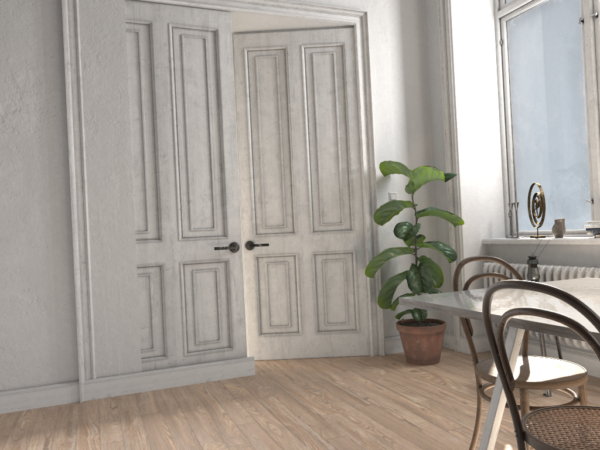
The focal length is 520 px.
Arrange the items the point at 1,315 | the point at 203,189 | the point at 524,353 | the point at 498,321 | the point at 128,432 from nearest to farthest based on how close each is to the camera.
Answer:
the point at 498,321 < the point at 524,353 < the point at 128,432 < the point at 1,315 < the point at 203,189

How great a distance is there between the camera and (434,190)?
4666 millimetres

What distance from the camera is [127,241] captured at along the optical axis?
370 centimetres

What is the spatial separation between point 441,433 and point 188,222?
7.43 feet

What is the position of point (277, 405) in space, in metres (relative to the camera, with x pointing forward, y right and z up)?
(3.25, -0.14, -1.10)

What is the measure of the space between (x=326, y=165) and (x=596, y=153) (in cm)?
203

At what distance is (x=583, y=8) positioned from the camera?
3727 millimetres

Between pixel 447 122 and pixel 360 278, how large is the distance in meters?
1.52

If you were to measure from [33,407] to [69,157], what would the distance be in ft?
5.50

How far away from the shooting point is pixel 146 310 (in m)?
3.77

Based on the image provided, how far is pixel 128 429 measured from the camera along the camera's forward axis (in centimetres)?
297

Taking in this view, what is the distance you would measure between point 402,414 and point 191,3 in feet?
10.6

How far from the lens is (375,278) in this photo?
4.42 m

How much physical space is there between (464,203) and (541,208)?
0.63 m

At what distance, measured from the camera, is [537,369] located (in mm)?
2193

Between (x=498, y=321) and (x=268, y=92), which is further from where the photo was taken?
(x=268, y=92)

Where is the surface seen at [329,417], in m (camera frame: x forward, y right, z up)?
(3.00, 0.17, -1.08)

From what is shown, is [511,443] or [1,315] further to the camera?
[1,315]

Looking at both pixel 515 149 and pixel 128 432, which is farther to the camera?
pixel 515 149

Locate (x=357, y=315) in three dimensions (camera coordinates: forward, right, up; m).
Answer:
(4.41, 0.49, -0.73)

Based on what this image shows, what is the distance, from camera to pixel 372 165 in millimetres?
4416

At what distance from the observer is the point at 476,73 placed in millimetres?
4436

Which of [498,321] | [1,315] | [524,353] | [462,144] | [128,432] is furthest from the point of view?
[462,144]
